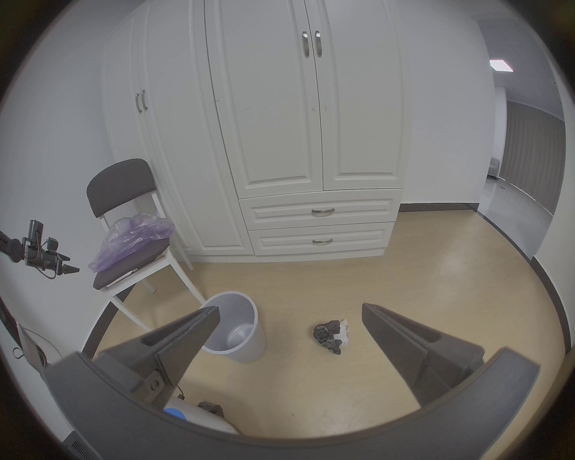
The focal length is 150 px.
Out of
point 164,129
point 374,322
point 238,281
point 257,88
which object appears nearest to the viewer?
point 374,322

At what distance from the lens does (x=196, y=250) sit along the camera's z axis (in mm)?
945

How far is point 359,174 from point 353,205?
0.496 ft

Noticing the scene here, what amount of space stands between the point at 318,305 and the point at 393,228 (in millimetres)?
902

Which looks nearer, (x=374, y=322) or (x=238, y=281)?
(x=374, y=322)

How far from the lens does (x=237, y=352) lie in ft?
1.21

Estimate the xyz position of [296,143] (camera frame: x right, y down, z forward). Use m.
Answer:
(0.033, -0.343, 0.562)

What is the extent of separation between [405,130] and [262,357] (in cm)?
109.6

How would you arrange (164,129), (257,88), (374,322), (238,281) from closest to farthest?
(374,322), (257,88), (164,129), (238,281)

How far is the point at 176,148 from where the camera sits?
1.881ft

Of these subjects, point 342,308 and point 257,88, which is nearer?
point 257,88

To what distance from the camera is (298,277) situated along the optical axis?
84.7 cm

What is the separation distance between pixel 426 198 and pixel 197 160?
5.995 ft

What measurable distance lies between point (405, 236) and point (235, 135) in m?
1.27

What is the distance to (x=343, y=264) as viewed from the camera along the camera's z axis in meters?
0.88

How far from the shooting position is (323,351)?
1.668 feet

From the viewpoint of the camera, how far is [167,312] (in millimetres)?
687

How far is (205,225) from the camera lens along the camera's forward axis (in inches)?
32.29

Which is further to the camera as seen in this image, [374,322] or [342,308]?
[342,308]

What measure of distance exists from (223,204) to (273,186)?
0.28 m

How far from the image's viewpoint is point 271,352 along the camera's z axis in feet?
1.73

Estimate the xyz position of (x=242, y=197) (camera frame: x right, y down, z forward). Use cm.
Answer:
(-21.3, -15.9, 70.9)

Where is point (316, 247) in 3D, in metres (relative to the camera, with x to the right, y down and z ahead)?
(0.165, 0.092, 0.858)
